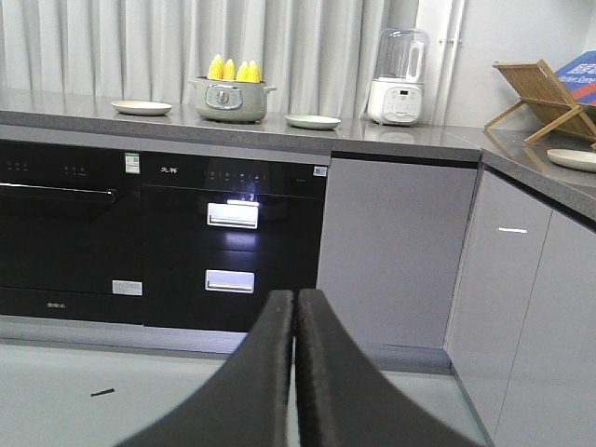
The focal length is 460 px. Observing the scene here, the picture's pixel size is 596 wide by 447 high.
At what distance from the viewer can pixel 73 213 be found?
4.933 ft

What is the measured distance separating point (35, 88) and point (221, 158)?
110.3cm

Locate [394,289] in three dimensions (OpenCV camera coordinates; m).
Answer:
(0.333, 0.275, 1.587)

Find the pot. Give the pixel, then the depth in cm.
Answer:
(229, 101), 160.6 cm

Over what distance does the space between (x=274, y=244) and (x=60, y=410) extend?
0.796 meters

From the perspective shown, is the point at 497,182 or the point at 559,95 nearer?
the point at 497,182

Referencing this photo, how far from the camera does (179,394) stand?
59.41 inches

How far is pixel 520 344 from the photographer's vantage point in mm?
1110

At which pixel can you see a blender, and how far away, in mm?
(398, 80), 1803 mm

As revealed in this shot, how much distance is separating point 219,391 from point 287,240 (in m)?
1.456

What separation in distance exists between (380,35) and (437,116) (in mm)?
426

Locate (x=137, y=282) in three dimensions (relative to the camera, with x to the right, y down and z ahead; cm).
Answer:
(-54.8, 25.2, 158.6)

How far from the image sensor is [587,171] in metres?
1.131

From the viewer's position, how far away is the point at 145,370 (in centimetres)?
161.5

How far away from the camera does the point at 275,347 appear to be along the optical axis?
8.9 cm

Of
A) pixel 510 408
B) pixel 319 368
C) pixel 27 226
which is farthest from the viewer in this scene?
pixel 27 226

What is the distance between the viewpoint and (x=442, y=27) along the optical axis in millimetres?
1900

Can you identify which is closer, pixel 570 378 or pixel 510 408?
pixel 570 378

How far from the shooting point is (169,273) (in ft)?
5.174

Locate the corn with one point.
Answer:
(233, 69)
